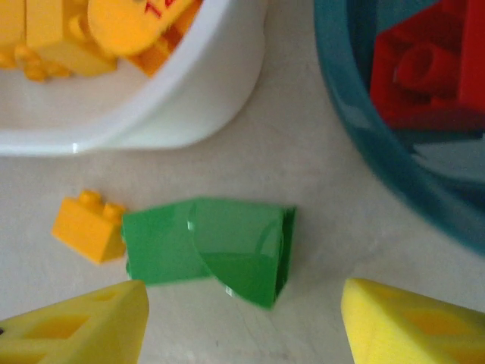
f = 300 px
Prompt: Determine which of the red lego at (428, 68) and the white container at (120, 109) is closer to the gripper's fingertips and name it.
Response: The white container.

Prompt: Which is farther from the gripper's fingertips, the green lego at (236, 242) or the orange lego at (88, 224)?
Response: The orange lego.

